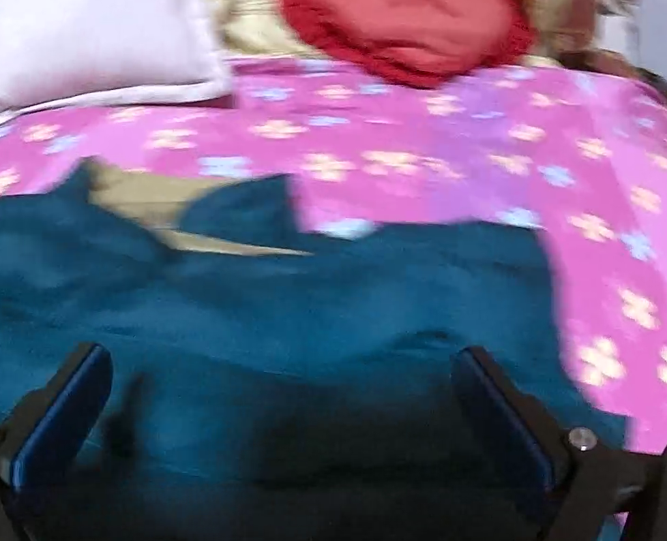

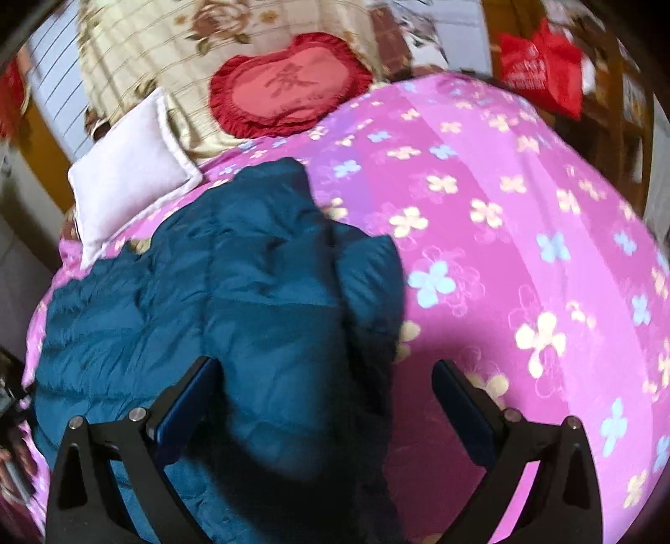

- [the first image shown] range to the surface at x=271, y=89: 53.5 centimetres.
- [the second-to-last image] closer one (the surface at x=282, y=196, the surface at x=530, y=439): The surface at x=530, y=439.
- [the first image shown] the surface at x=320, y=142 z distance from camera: 39.0 centimetres.
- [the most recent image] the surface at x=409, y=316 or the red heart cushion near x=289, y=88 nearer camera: The surface at x=409, y=316.
